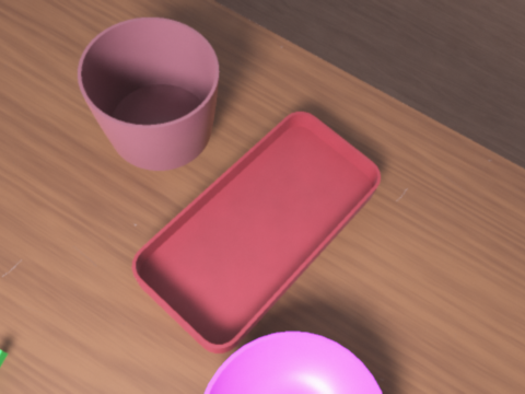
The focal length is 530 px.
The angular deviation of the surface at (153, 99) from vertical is 90°.
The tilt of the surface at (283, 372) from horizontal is 35°.
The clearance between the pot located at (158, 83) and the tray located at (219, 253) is 3.8 cm.
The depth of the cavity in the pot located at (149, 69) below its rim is 8.6 cm.
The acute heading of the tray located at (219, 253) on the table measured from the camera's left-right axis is 48°.
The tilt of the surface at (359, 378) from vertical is 23°.
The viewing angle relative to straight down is 26°.
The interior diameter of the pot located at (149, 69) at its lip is 11.5 cm.
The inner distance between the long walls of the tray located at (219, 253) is 11.0 cm.
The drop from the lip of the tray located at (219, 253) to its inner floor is 2.2 cm.
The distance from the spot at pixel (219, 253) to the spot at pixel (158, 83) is 19.9 cm.
